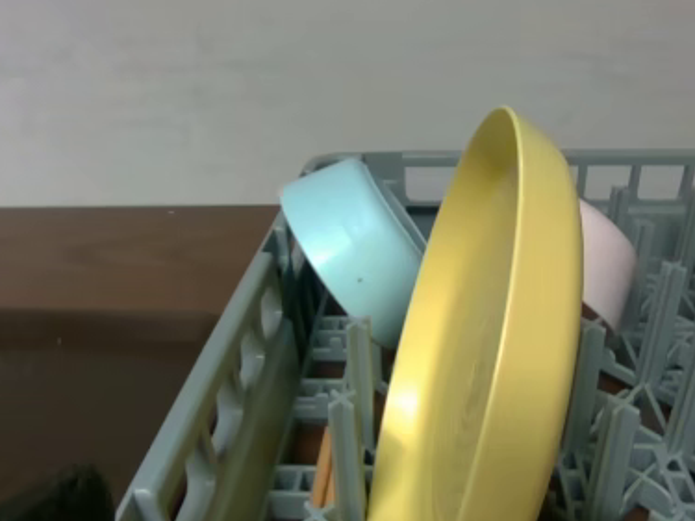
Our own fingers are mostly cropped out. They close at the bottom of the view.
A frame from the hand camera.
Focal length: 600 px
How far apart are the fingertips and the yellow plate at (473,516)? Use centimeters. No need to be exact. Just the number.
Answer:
2
